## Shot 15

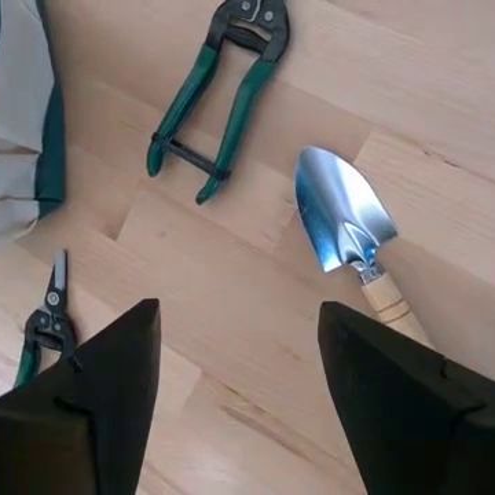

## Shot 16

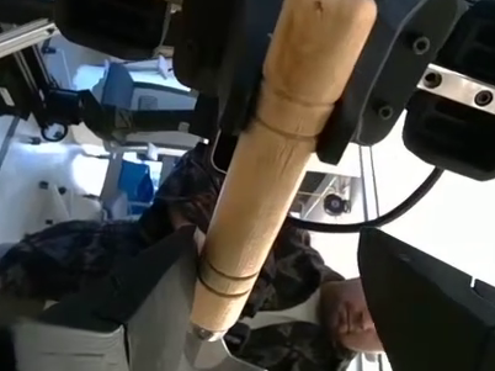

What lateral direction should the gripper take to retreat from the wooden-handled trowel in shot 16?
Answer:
Right.
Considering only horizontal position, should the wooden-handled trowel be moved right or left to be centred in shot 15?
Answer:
Left.
